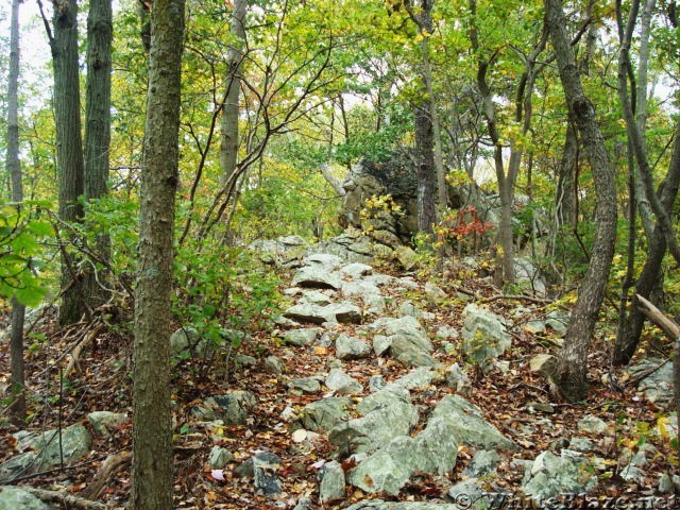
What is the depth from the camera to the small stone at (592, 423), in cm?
397.7
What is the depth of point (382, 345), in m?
5.758
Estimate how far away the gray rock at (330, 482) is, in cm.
310.0
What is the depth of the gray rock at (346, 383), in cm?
480.9
